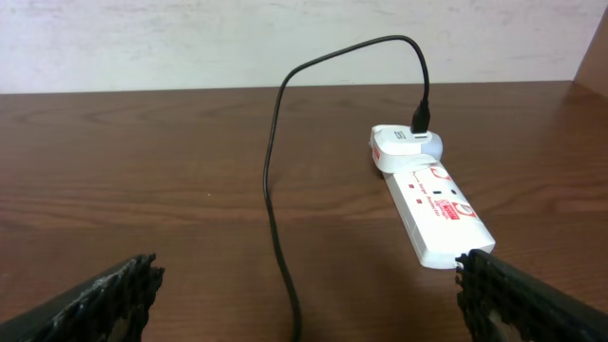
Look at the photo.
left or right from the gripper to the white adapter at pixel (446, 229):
right
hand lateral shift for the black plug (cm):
12.3 to the right
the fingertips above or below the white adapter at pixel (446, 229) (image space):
below
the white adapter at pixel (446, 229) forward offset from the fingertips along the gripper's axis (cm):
14.4
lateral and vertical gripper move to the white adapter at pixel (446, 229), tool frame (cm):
12.2 to the right, 8.2 down
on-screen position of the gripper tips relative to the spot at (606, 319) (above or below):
above
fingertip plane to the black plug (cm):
24.2
